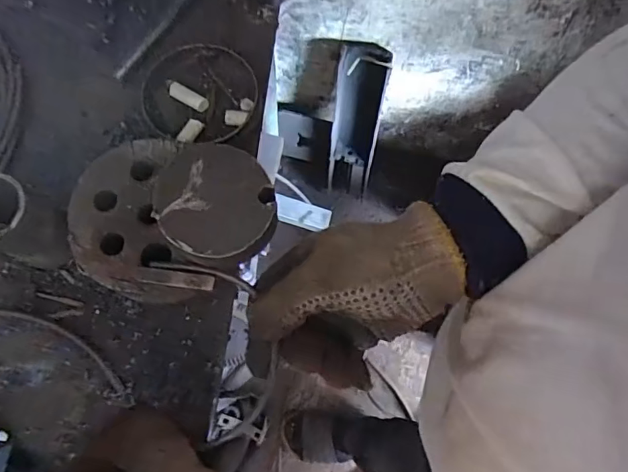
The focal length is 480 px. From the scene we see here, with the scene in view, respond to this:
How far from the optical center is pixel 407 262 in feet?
0.908

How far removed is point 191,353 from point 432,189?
3.623ft

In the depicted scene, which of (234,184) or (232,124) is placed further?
(232,124)

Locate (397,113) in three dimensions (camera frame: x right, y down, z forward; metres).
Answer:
(0.198, -0.292, 1.157)

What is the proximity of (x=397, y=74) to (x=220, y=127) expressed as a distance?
0.725 metres

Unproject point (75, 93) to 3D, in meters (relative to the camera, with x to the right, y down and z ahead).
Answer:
(-0.193, -0.116, 0.393)

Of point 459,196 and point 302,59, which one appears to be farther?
point 302,59

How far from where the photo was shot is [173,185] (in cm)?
29.3

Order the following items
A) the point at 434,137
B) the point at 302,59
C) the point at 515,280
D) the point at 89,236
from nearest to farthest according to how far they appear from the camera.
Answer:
1. the point at 515,280
2. the point at 89,236
3. the point at 302,59
4. the point at 434,137

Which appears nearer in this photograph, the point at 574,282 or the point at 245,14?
the point at 574,282

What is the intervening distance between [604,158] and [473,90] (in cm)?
83.4

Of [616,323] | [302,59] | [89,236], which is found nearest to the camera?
[616,323]

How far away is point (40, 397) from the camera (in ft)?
1.084

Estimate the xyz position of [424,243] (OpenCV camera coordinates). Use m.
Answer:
(0.064, 0.004, 0.282)

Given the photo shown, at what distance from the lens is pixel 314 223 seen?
1.054 meters

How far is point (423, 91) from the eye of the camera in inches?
42.12

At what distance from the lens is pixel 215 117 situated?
389 millimetres

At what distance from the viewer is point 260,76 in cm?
40.2

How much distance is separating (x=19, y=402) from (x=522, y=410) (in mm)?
317

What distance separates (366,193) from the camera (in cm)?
131.0

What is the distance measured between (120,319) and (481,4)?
78.1cm

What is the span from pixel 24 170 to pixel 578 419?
0.406 meters

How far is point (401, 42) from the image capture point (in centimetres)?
93.4
